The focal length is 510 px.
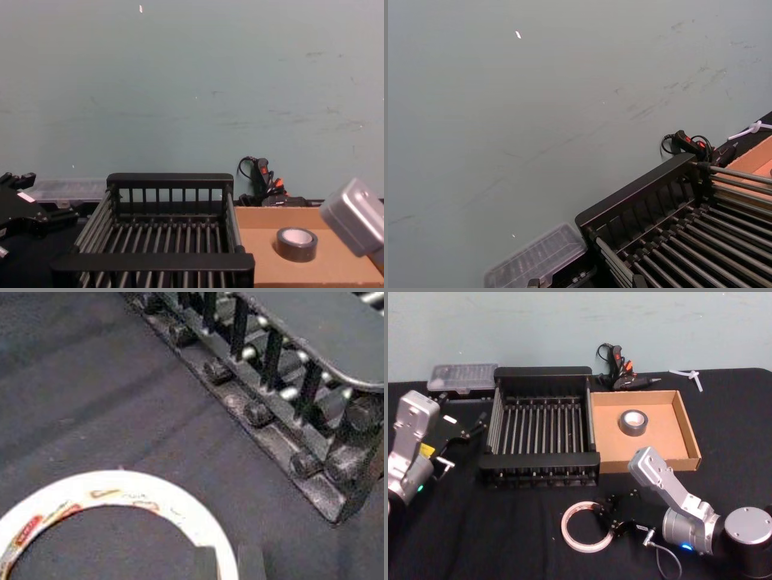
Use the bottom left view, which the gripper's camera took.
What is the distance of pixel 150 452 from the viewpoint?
225mm

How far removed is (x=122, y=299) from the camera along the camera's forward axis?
295 millimetres

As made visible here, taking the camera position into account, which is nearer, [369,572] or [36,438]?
[369,572]

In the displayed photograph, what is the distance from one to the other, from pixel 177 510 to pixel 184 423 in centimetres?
5.2

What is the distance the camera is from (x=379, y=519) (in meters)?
0.20

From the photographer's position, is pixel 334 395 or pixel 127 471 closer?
pixel 127 471

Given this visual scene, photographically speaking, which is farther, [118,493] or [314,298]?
[118,493]

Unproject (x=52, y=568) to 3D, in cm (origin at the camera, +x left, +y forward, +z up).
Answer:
(5.1, 19.2, -4.9)

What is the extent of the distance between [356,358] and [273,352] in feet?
0.23

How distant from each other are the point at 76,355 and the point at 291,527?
0.14 meters

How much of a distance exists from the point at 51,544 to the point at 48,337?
12.3 centimetres

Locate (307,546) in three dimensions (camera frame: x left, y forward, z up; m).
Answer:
(-0.045, 0.198, -0.043)

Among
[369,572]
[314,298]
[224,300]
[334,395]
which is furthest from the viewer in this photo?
[224,300]

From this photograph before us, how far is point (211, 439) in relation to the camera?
23.0 cm

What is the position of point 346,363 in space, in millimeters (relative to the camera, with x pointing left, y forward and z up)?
(-42, 134, 20)

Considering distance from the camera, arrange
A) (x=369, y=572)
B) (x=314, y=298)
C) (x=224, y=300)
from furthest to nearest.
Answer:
(x=224, y=300), (x=369, y=572), (x=314, y=298)

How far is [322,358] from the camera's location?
13.6cm

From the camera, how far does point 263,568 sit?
0.17 meters

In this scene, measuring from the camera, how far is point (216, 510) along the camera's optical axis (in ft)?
0.68

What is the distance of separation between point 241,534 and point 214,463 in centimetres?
3.6

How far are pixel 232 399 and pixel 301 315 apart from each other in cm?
9.4

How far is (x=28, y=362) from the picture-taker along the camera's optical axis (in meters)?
0.26

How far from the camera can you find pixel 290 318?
0.481 ft
